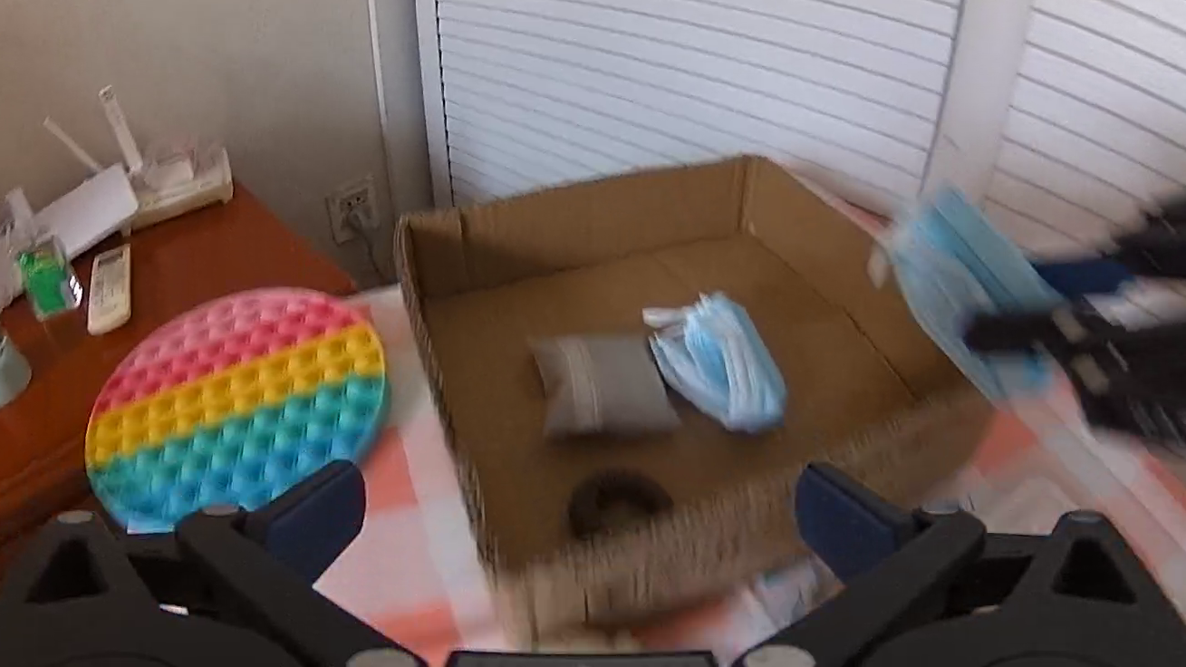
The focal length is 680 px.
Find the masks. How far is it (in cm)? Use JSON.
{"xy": [969, 280], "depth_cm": 21.6}
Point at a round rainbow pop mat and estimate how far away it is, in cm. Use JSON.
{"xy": [240, 407], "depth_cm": 34.5}
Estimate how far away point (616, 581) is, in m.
0.223
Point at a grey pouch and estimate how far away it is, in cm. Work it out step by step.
Pixel: (602, 384)
Edge pixels: (543, 390), (663, 382)
Size in pixels = √((663 − 543)² + (390 − 382)²) = 120 px
Real size ≈ 6.0 cm
Depth = focal length × real size ÷ size in pixels = 680 × 6.0 ÷ 120 = 34.0 cm
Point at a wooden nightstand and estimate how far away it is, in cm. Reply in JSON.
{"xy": [45, 452], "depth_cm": 38.7}
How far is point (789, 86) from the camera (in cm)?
56.7
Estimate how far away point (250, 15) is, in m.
0.752
